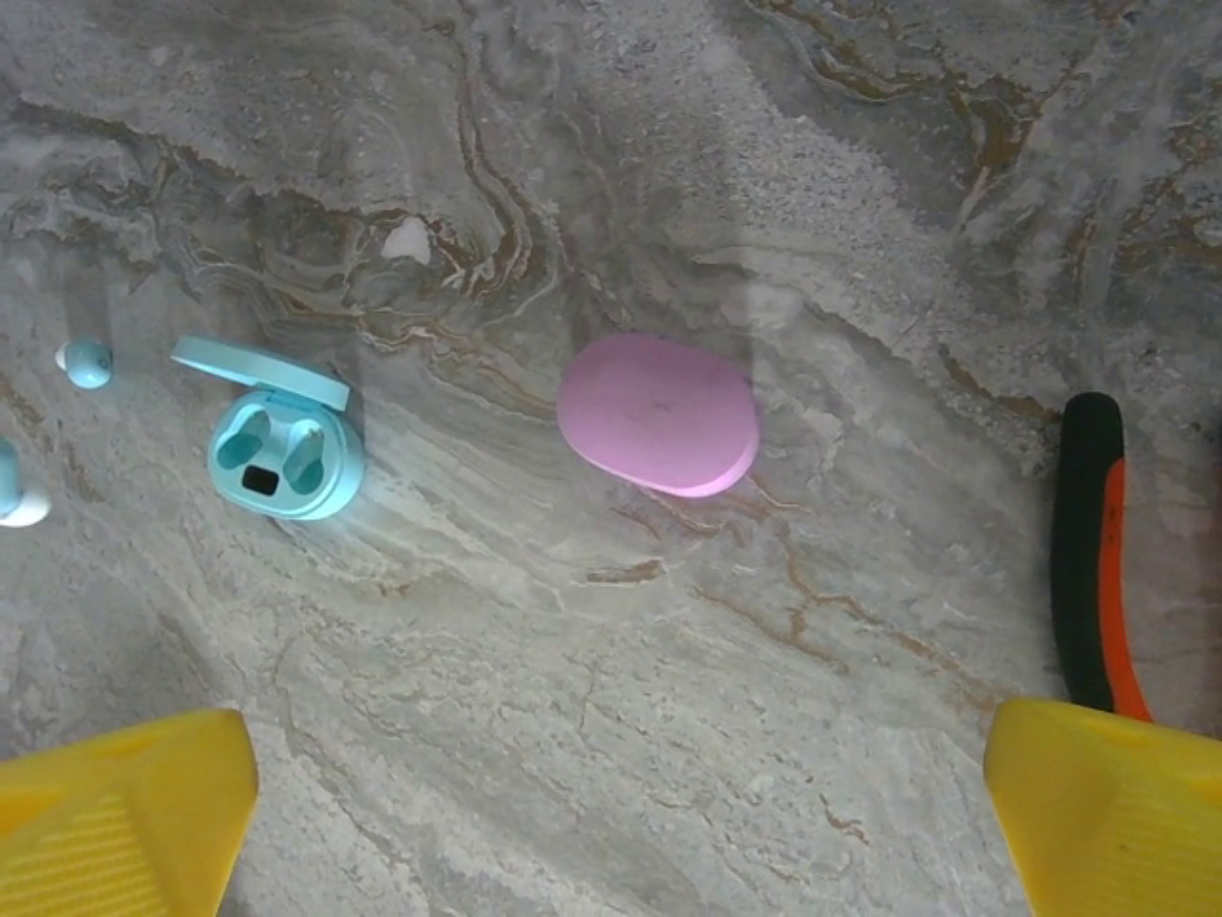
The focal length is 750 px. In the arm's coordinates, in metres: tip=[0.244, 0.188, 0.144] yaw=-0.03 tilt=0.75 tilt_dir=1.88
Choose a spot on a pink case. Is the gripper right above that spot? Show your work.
Pink case: at (655, 411)
Spot straight below the gripper: (757, 690)
Offset right in the picture ≈ -0.019 m
Offset up in the picture ≈ 0.075 m
Picture right, in the arm's axes = (cos(yaw), sin(yaw)) = (cos(-0.03), sin(-0.03)) = (1.000, -0.030)
Picture up, in the arm's axes = (-sin(yaw), cos(yaw)) = (0.030, 1.000)
Move = offset right * picture right + offset up * picture up = -0.019 * (1.000, -0.030) + 0.075 * (0.030, 1.000) = (-0.017, 0.076) m
Target = tip + move = (0.244, 0.188) + (-0.017, 0.076) = (0.227, 0.264) m
Distance to move = sqrt((-0.017)^2 + 0.076^2) = 0.078 m
Lined up (within 0.02 m)? 0.078 >= 0.02, so no
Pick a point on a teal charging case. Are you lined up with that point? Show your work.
Teal charging case: at (287, 457)
Spot straight below the gripper: (757, 690)
Offset right in the picture ≈ -0.151 m
Offset up in the picture ≈ 0.078 m
Picture right, in the arm's axes = (cos(yaw), sin(yaw)) = (cos(-0.03), sin(-0.03)) = (1.000, -0.030)
Picture up, in the arm's axes = (-sin(yaw), cos(yaw)) = (0.030, 1.000)
Move = offset right * picture right + offset up * picture up = -0.151 * (1.000, -0.030) + 0.078 * (0.030, 1.000) = (-0.149, 0.083) m
Target = tip + move = (0.244, 0.188) + (-0.149, 0.083) = (0.095, 0.271) m
Distance to move = sqrt((-0.149)^2 + 0.083^2) = 0.171 m
Lined up (within 0.02 m)? 0.171 >= 0.02, so no
